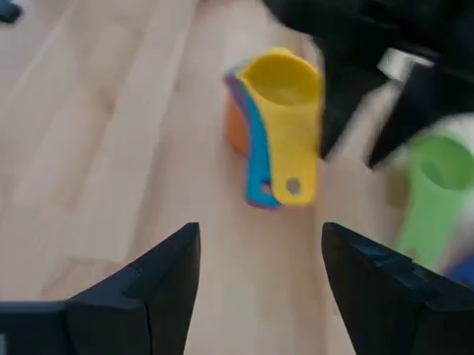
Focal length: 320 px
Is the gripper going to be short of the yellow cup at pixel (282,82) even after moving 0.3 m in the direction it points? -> No
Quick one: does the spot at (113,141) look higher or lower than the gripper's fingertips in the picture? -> Higher
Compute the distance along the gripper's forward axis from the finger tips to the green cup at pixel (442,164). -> 0.178 m
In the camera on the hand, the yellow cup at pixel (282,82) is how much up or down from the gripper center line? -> 0.038 m up
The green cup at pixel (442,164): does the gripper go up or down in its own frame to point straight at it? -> Down
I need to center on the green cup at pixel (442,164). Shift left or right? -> Right
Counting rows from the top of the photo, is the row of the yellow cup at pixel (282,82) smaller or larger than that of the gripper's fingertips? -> Smaller
